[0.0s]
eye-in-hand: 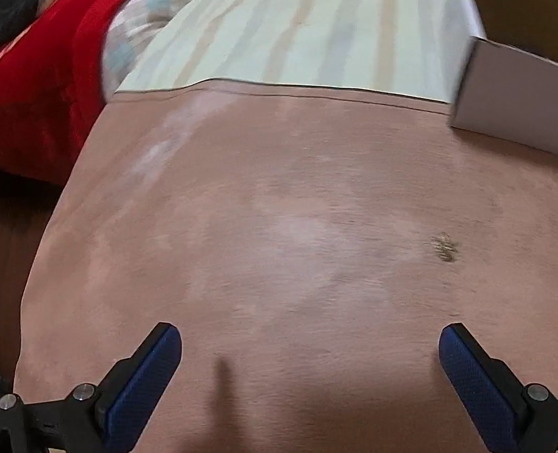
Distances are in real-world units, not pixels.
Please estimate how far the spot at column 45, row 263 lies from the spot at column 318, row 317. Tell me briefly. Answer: roughly 20.7 centimeters
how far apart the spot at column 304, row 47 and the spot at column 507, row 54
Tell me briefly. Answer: I'd say 15.7 centimeters.
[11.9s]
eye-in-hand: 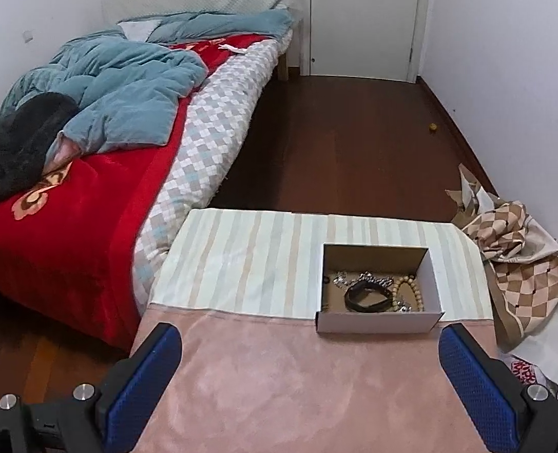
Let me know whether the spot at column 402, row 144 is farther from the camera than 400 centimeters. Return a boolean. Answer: false
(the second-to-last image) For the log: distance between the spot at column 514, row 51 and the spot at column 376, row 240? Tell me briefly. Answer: Close to 12.2 centimeters.
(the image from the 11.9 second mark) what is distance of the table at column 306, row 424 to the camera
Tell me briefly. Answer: Roughly 36.0 centimeters from the viewpoint.
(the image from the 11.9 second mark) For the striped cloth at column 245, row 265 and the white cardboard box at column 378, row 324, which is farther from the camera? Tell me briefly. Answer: I think the striped cloth.
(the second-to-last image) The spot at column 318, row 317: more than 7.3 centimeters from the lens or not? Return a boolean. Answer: true
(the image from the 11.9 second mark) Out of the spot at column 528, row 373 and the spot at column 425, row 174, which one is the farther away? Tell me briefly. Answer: It's the spot at column 425, row 174.
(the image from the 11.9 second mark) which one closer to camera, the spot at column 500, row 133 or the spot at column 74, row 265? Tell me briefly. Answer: Looks like the spot at column 74, row 265.
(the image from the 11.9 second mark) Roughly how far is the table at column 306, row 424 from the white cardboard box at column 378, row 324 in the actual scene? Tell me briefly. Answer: approx 17.4 centimeters
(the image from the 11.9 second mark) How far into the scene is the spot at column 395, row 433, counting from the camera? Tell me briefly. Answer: 33.6 centimeters.
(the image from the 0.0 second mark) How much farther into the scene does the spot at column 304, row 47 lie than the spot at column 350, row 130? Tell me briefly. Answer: Estimated 3.9 centimeters.
